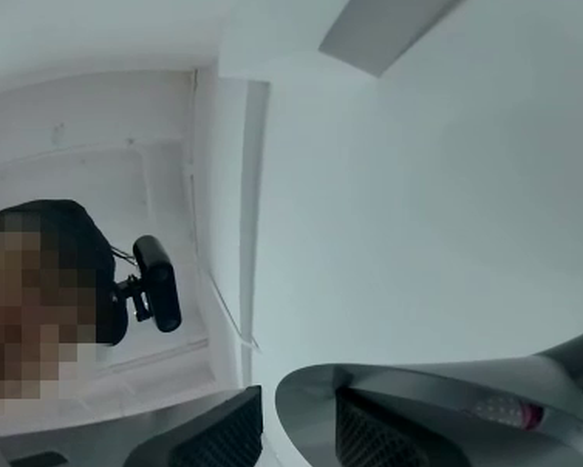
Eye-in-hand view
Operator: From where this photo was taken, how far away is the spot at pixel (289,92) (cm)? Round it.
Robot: Maybe 61 centimetres.
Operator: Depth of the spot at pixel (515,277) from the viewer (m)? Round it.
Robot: About 0.22 metres from the camera.
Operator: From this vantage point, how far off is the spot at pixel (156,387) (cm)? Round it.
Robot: The spot at pixel (156,387) sits about 261 centimetres away.
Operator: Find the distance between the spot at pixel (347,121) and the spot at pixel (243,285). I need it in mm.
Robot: About 804 millimetres apart.
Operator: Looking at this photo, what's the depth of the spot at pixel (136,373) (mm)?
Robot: Somewhere near 2315 millimetres.
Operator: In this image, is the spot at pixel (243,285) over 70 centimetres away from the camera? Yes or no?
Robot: yes
